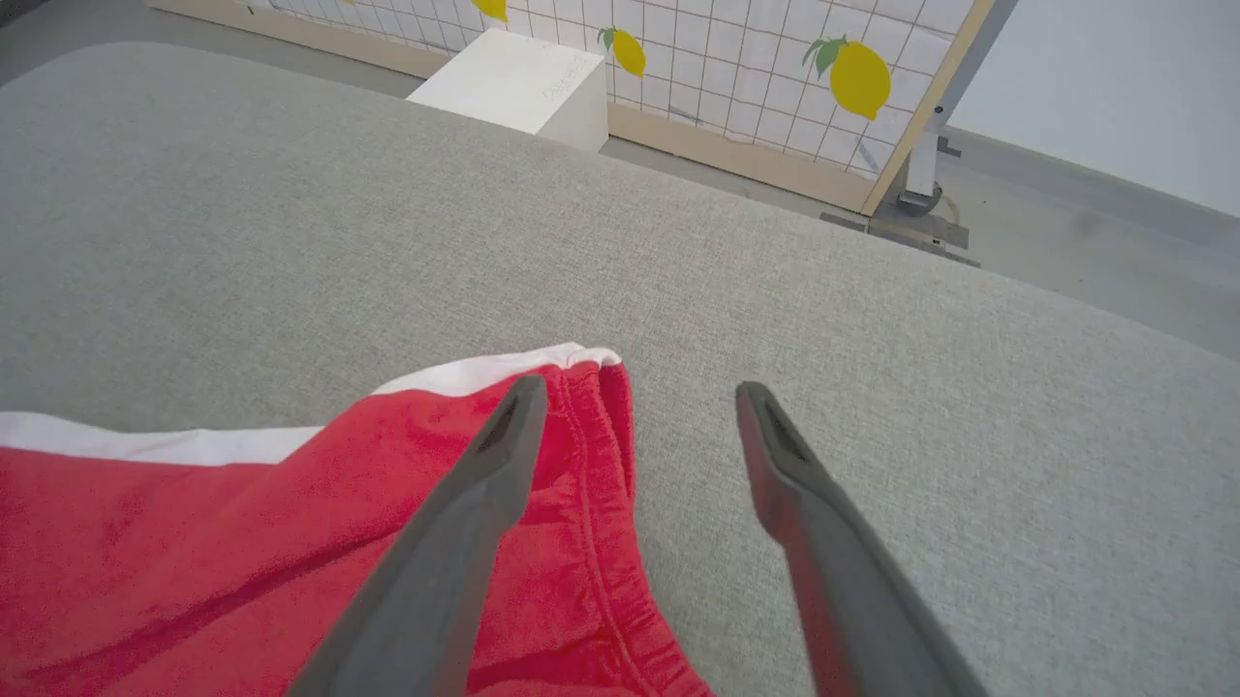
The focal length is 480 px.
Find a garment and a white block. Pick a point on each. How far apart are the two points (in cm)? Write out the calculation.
Garment: pixel (196, 540), depth ≈ 15.1 cm
White block: pixel (523, 83), depth ≈ 65.4 cm
Offset across the image ≈ 42.8 cm
Depth offset = 65.4 − 15.1 = 50.3 cm
Straight-line distance = √(offset across the image² + depth offset²) = √(42.8² + 50.3²) = 66.0 cm
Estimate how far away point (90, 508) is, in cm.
15.8
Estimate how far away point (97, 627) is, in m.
0.136
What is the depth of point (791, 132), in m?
0.643
